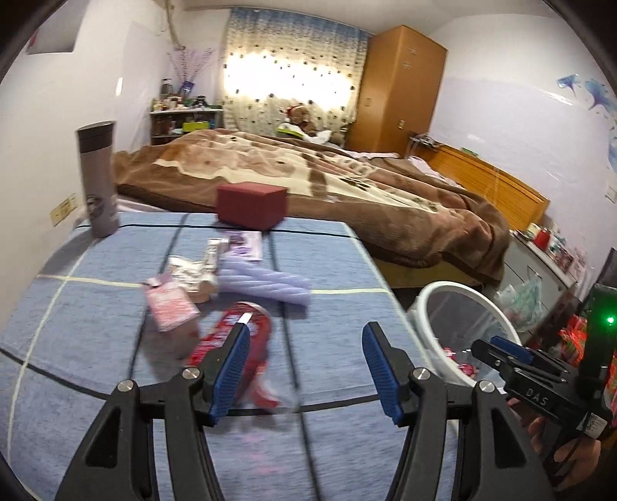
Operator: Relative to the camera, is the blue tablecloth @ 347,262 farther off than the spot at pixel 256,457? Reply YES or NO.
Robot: YES
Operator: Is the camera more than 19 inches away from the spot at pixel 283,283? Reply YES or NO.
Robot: NO
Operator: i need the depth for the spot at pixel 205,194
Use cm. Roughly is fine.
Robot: 58 centimetres
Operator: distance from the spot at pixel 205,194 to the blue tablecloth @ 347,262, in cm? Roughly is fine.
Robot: 43 centimetres
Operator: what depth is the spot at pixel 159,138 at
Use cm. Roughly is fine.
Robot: 174 centimetres
